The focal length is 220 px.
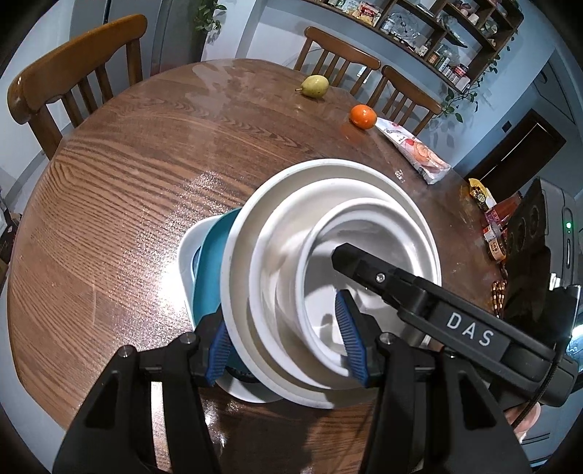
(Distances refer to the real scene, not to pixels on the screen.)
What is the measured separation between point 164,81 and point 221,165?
0.270 metres

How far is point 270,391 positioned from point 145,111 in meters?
0.374

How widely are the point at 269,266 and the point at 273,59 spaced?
60.11 inches

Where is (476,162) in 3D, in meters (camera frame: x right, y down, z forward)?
(2.853, -1.175, 2.421)

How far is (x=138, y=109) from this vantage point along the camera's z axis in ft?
0.768

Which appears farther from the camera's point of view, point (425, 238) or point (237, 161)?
point (237, 161)

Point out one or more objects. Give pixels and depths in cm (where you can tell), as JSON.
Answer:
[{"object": "smaller white bowl", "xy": [328, 233]}, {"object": "snack bag", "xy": [415, 150], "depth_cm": 42.2}, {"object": "wide white plate", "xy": [241, 263], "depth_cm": 9.5}, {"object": "teal bowl", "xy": [211, 263]}, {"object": "round wooden table", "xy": [128, 182], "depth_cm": 18.1}, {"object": "pear", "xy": [315, 86], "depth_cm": 40.1}]

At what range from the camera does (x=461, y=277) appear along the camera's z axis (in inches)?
12.80

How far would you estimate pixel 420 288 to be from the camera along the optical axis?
73mm

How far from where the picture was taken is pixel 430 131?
48.46 inches

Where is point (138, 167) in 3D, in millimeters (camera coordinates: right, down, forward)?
(-169, -78, 194)

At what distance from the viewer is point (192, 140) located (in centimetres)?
24.1

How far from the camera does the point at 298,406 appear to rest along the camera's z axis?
0.471ft

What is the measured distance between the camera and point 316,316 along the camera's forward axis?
132 millimetres

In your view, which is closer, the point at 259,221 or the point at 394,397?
the point at 394,397

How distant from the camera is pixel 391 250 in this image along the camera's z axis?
132 millimetres

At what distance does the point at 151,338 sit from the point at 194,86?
39.8 centimetres

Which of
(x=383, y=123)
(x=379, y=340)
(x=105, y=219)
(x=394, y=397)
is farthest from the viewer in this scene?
(x=383, y=123)
